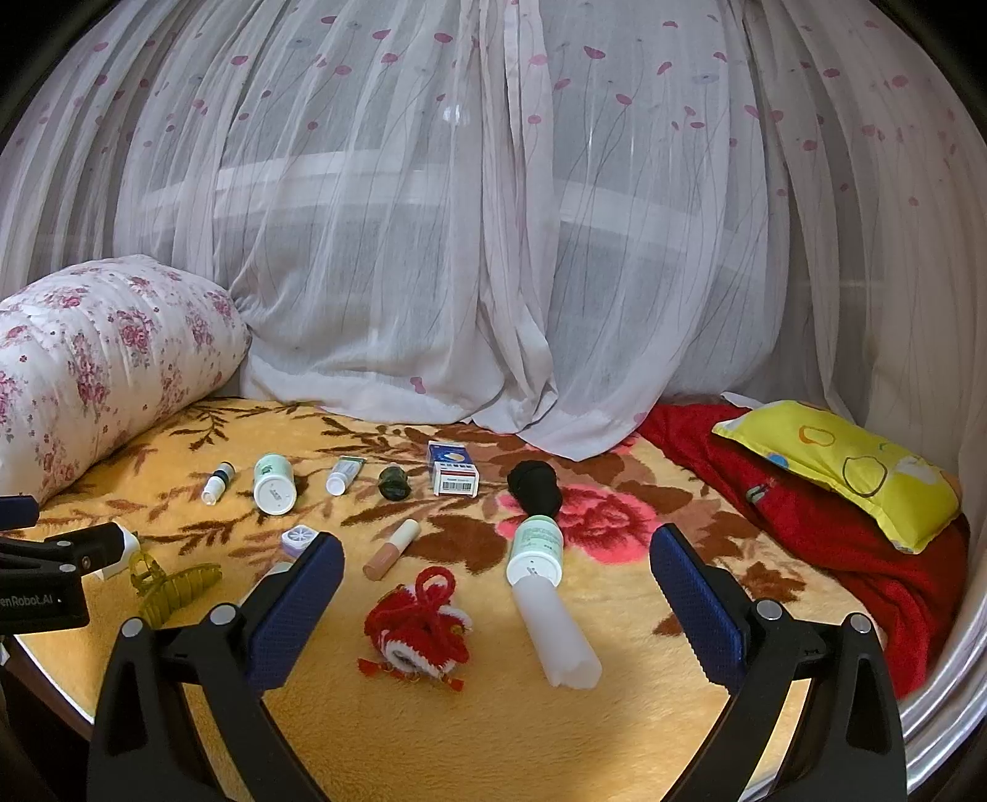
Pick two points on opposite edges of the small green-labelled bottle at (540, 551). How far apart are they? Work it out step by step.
True span ≈ 4.4 cm
Edges: (509, 550), (562, 552)
Span in pixels = √((562 - 509)² + (552 - 550)²) = 53 px
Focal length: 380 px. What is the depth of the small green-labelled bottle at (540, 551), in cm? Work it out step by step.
Depth = focal length × true span / span in pixels = 380 × 4.4 / 53 = 31.5 cm
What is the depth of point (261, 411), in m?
0.613
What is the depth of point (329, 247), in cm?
57.7
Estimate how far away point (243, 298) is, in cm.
64.4
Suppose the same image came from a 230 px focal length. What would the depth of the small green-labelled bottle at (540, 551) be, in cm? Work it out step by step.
Depth = focal length × true span / span in pixels = 230 × 4.4 / 53 = 19.1 cm
